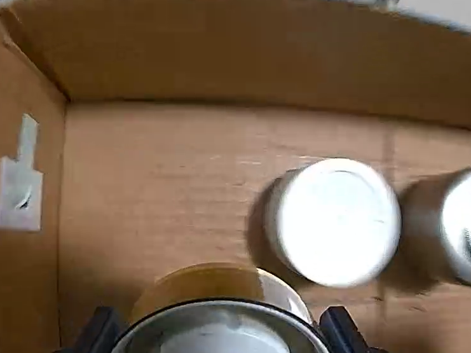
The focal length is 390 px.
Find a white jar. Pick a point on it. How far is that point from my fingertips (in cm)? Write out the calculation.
Where the fingertips would meet: at (216, 310), depth ≈ 13.1 cm
White jar: at (334, 212), depth ≈ 19.3 cm
Ahead = object depth - fingertip depth = 19.3 - 13.1 = 6.2 cm
Right of the fingertips ≈ 6.0 cm
Down from the fingertips ≈ -3.3 cm
Total distance = √(ahead² + right² + down²) = √(6.2² + 6.0² + (-3.3)²) = 9.2 cm
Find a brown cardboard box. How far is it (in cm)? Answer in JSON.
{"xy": [171, 103], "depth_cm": 22.2}
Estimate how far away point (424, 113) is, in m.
0.223
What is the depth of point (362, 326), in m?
0.232
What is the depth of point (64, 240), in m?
0.214
